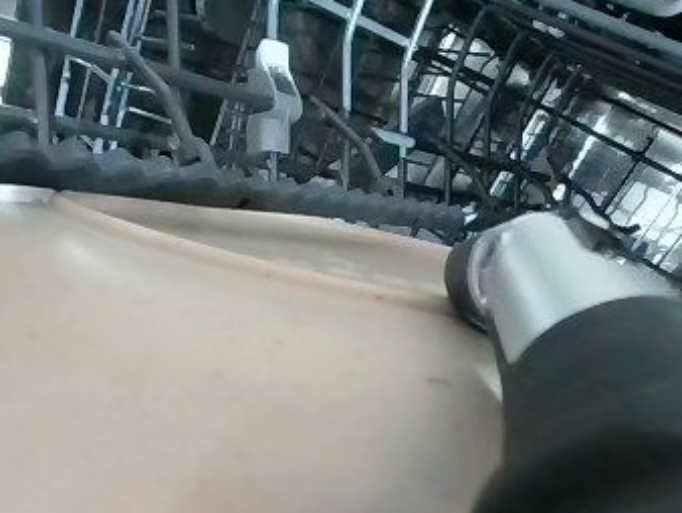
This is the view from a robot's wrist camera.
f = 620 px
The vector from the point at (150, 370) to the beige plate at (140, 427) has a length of 0.8 centimetres.
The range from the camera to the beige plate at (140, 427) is 8.3 centimetres.
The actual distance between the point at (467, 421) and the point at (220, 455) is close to 3.6 centimetres.
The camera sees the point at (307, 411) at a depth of 8.6 centimetres.
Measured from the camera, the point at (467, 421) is 8.8 centimetres away.
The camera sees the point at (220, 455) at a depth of 8.2 centimetres.
